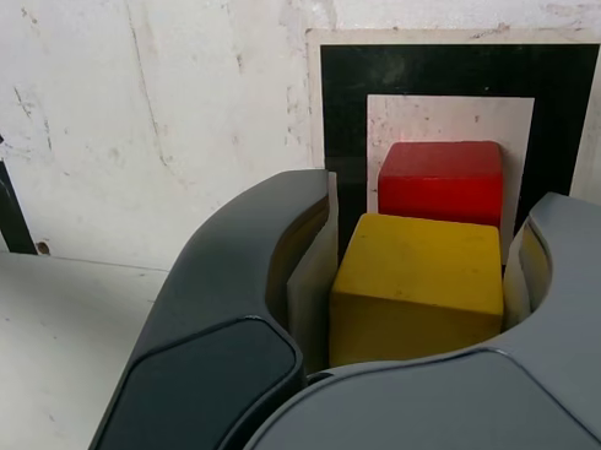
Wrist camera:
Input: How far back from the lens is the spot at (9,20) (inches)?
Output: About 8.5 inches.
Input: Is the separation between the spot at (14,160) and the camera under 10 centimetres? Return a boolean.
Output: False
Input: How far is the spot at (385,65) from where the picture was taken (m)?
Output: About 0.180 metres.
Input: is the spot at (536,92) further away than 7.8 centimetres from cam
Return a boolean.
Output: True
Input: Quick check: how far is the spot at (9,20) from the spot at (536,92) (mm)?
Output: About 222 millimetres.
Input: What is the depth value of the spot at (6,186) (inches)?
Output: About 10.2 inches.
